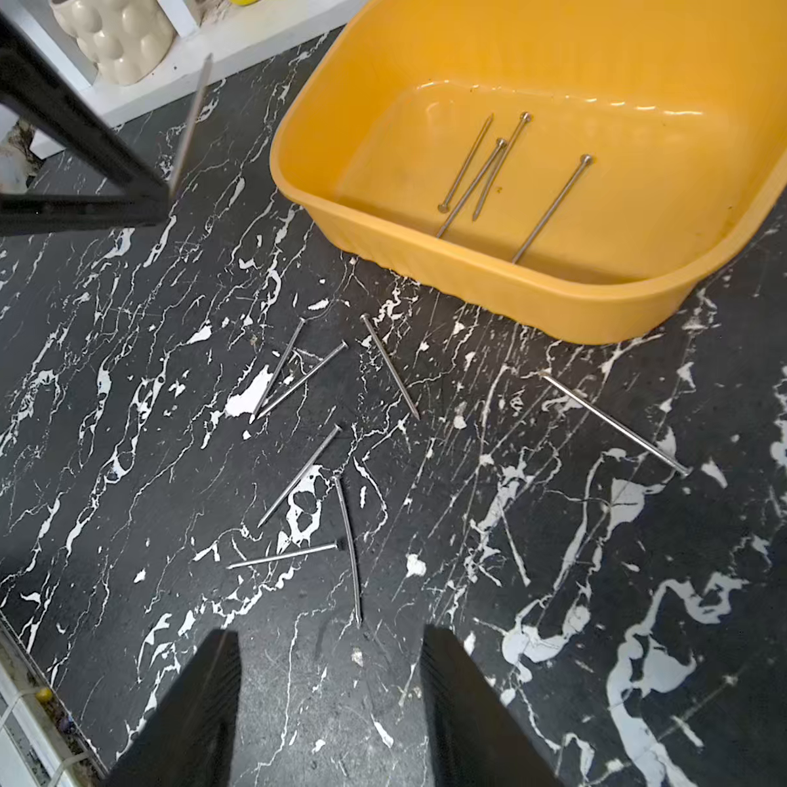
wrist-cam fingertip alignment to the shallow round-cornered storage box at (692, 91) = Right: 19 cm and up: 12 cm.
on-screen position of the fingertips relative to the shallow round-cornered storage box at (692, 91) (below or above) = Below.
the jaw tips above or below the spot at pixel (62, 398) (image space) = Below.
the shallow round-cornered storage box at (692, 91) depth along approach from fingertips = 21 cm.
